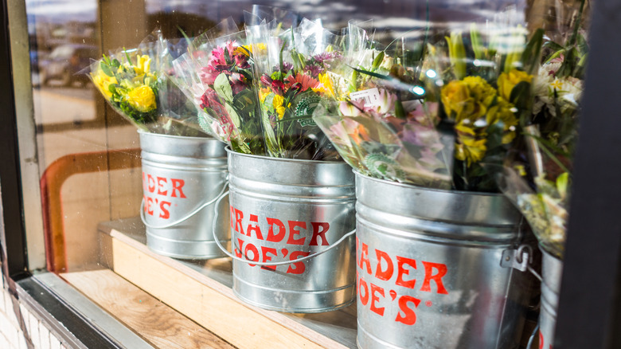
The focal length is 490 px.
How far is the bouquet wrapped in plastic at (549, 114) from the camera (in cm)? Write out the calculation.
Edges: (575, 0), (545, 250)
True span ≈ 30.7 cm
Span in the image = √((575 − 545)² + (250 − 0)²) = 252 px
Distance from the camera = focal length × true span ÷ span in the image = 490 × 30.7 ÷ 252 = 59.7 cm
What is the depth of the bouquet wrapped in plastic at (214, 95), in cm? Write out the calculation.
Edges: (226, 18), (245, 153)
True span ≈ 27.8 cm
Span in the image = √((245 − 226)² + (153 − 18)²) = 136 px
Distance from the camera = focal length × true span ÷ span in the image = 490 × 27.8 ÷ 136 = 100.2 cm
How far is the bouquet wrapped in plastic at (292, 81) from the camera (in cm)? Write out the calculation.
Edges: (304, 19), (311, 159)
True span ≈ 26.7 cm
Span in the image = √((311 − 304)² + (159 − 19)²) = 140 px
Distance from the camera = focal length × true span ÷ span in the image = 490 × 26.7 ÷ 140 = 93.5 cm
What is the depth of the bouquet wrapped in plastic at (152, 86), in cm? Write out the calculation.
Edges: (151, 33), (197, 136)
True span ≈ 30.7 cm
Span in the image = √((197 − 151)² + (136 − 33)²) = 113 px
Distance from the camera = focal length × true span ÷ span in the image = 490 × 30.7 ÷ 113 = 133.1 cm
